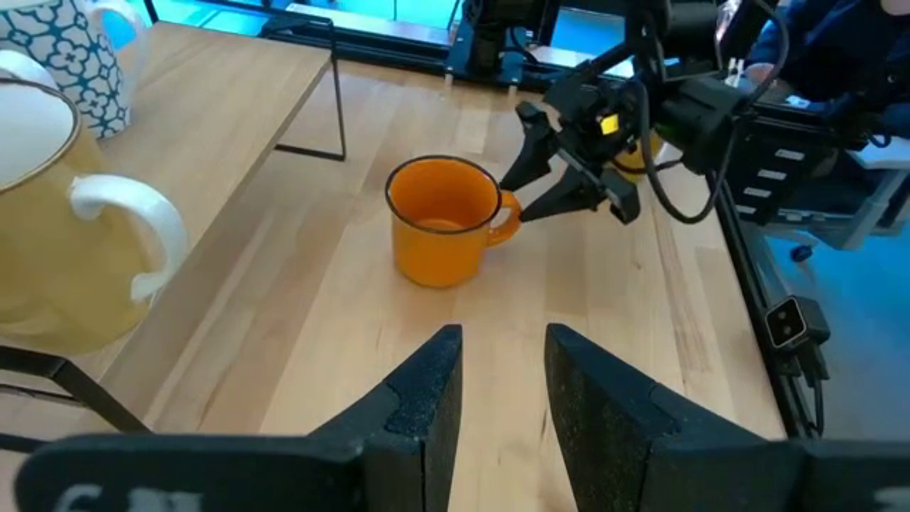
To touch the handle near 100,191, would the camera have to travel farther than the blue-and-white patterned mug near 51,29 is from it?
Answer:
no
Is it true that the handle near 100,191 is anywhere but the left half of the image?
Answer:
no
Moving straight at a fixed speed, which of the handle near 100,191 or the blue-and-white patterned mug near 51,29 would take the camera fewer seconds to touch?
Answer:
the handle
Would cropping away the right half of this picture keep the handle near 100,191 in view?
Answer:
yes
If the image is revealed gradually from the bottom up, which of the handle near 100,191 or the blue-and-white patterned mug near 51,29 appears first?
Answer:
the handle
